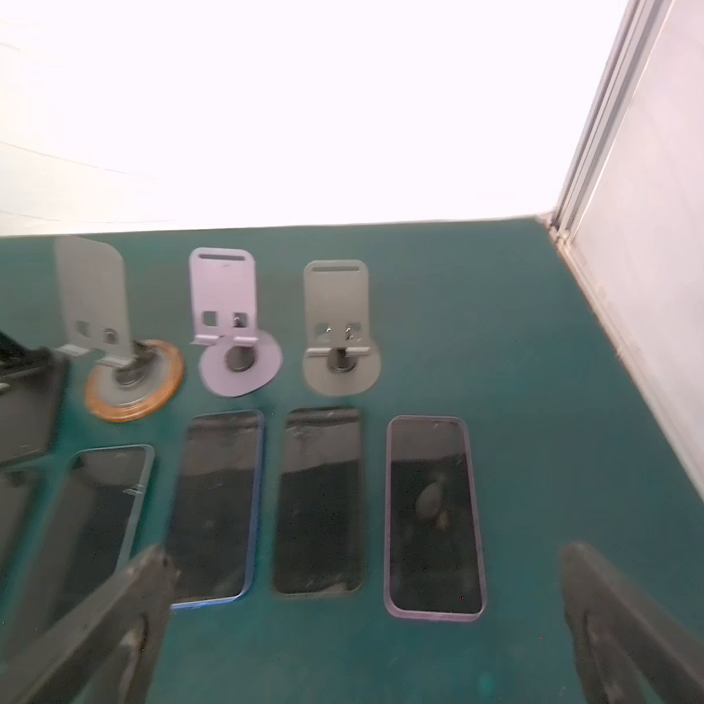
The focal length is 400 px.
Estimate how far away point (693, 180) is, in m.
0.40
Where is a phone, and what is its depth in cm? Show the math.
Position in the image: (434, 546)
Endpoints: (386, 518), (477, 518)
Size in the image = 477 − 386 = 91 px
True size ≈ 7.4 cm
Distance from the camera = focal length × true size ÷ size in the image = 400 × 7.4 ÷ 91 = 32.5 cm
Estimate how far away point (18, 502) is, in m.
0.33
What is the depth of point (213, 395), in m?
0.40
